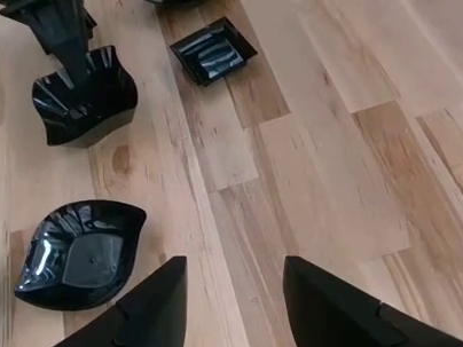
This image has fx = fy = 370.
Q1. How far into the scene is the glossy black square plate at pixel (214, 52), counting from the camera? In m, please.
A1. about 0.344 meters

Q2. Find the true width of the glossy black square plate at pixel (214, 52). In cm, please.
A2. about 6.0 centimeters

